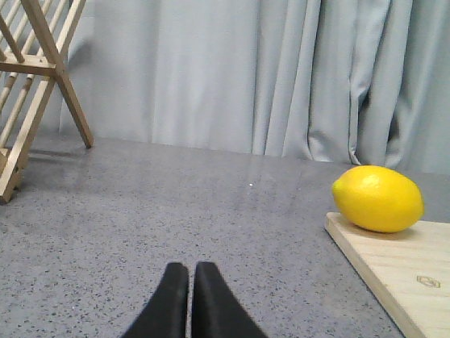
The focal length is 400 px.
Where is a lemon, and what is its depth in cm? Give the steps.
Pixel: (377, 198)
Opposite edges: (378, 166), (378, 231)
Apparent size = 231 - 166 = 65 px
Actual size ≈ 6.3 cm
Distance from the camera = focal length * actual size / apparent size = 400 * 6.3 / 65 = 38.8 cm
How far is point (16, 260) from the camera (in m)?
0.324
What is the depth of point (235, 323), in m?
0.081
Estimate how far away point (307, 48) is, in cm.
69.2
